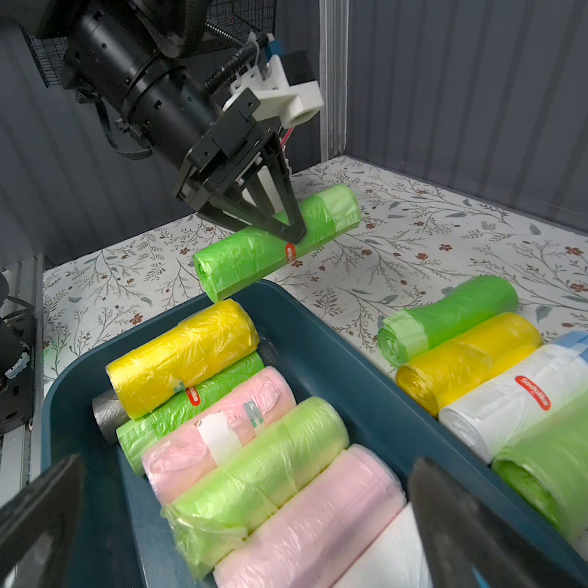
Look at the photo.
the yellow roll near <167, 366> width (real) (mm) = 51
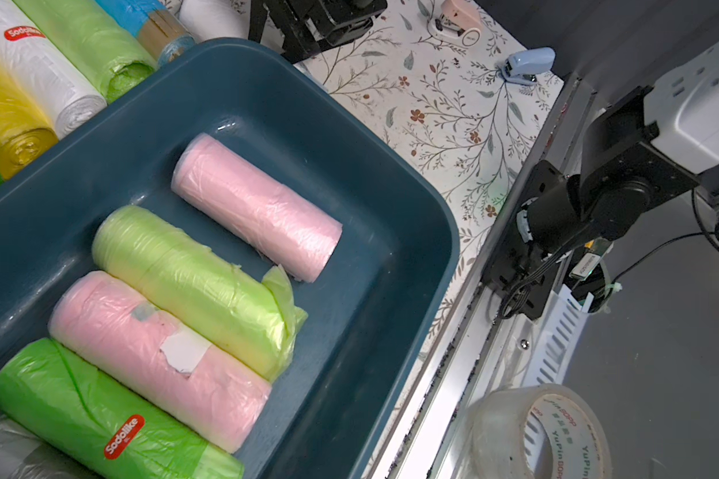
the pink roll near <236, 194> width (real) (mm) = 49
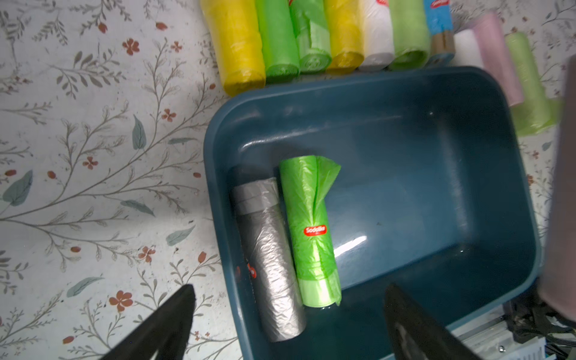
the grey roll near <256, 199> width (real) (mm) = 42
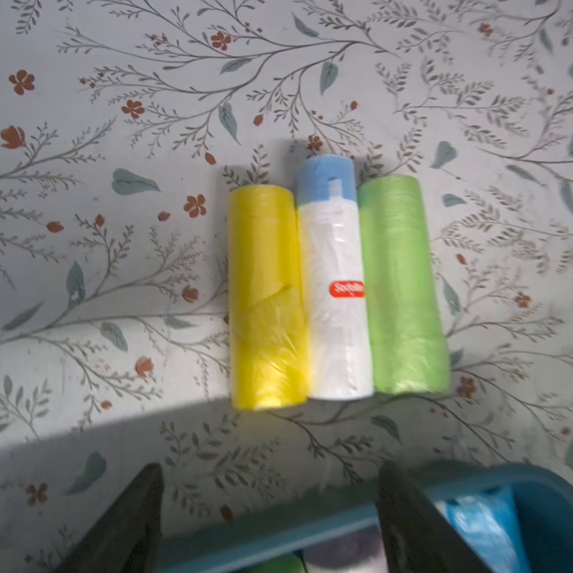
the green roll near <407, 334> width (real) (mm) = 46
